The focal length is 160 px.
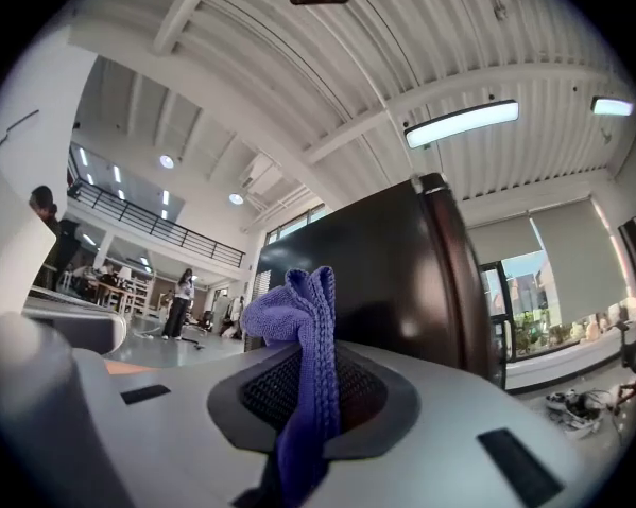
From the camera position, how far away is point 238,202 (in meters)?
5.872

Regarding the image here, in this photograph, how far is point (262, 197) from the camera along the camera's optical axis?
6.315m

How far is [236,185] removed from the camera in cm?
600.3

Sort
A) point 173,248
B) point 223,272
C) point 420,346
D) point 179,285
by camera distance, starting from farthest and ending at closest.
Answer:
point 223,272
point 173,248
point 179,285
point 420,346

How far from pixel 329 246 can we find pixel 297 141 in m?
1.943

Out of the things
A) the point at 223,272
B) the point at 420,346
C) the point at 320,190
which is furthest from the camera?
the point at 223,272

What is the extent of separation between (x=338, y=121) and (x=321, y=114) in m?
0.192

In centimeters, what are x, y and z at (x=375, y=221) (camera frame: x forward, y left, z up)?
(19.2, -7.1, 4.1)

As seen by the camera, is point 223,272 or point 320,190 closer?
point 320,190

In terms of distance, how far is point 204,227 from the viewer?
5.723m

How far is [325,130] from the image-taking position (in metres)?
1.531

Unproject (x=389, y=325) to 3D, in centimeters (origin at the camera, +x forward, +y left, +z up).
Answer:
(13.6, -6.7, -6.6)

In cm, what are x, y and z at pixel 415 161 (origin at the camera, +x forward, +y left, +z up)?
(170.8, -122.8, 118.2)

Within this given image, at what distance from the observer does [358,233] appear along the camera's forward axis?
0.663 ft

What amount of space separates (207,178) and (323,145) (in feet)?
22.121

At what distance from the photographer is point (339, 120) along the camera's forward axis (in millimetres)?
1408

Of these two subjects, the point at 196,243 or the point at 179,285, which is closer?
the point at 179,285

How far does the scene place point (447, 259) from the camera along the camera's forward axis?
12.2 cm

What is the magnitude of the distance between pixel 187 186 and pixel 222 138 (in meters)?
2.479

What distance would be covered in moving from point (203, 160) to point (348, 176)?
6.238 meters

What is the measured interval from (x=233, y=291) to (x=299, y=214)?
439.9cm

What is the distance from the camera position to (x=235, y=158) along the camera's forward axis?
4.992 meters

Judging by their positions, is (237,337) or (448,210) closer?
(448,210)
